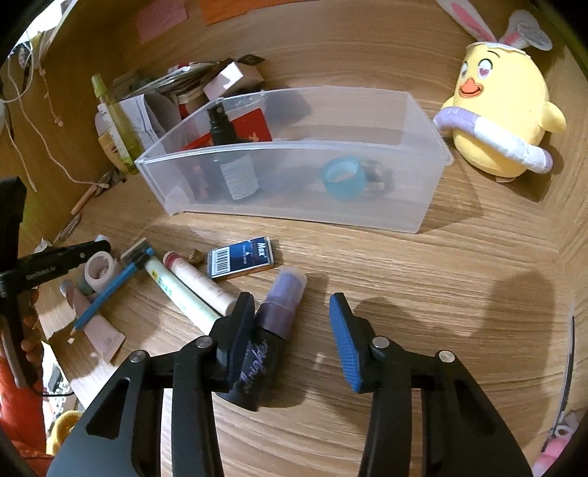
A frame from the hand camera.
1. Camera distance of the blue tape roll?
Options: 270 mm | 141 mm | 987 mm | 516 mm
141 mm
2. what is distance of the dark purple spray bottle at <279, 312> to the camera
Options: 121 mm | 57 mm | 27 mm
121 mm
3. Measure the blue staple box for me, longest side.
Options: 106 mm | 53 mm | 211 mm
53 mm
